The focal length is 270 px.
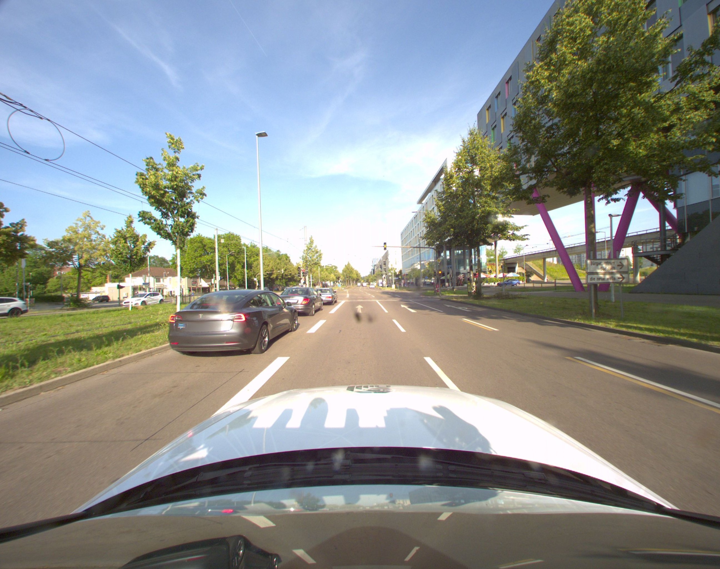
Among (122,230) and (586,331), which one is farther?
(122,230)

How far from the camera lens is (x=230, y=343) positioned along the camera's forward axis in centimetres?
530

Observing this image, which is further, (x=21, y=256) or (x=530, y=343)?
(x=21, y=256)

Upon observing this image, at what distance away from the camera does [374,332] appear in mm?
8546

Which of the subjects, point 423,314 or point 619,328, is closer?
point 619,328

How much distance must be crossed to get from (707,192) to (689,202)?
4.02 ft

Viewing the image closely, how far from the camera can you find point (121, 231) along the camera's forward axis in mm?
18328

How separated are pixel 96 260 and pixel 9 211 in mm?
7414

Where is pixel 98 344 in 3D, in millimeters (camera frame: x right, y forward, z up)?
(-6748, 6815, -1549)

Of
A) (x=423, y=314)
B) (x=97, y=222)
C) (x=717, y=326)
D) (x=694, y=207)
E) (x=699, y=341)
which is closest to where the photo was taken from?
(x=699, y=341)

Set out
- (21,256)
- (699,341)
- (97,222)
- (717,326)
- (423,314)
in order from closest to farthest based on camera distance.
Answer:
(699,341) → (717,326) → (423,314) → (21,256) → (97,222)

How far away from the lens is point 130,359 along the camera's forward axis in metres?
5.42

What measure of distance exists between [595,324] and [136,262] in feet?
84.7

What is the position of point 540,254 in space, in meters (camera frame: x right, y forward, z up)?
(40.46, 62.27, 6.50)

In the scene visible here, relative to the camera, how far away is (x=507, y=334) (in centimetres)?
791

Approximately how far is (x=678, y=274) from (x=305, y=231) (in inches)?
1280

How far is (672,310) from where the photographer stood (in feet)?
35.4

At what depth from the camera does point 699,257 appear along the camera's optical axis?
15.8 meters

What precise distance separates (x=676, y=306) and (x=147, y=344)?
63.6ft

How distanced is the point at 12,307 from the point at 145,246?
1099 cm

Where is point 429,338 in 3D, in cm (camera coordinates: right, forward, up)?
(179, 749, -152)

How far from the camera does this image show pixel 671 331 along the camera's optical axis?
7124mm

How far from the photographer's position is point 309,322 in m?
11.1
